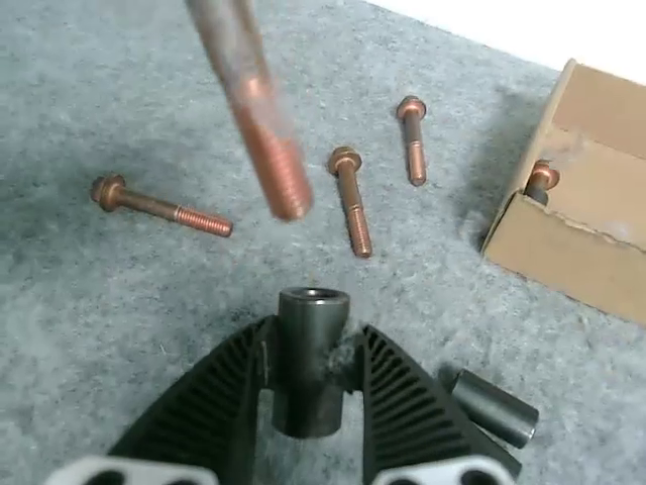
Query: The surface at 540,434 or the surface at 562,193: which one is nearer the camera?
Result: the surface at 540,434
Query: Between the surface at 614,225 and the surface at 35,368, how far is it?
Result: 0.307m
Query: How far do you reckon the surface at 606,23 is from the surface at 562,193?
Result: 0.178m
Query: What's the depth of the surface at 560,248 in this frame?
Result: 0.218m
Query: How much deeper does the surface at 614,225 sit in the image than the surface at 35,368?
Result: 0.091m
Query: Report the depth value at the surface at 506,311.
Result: 0.225m
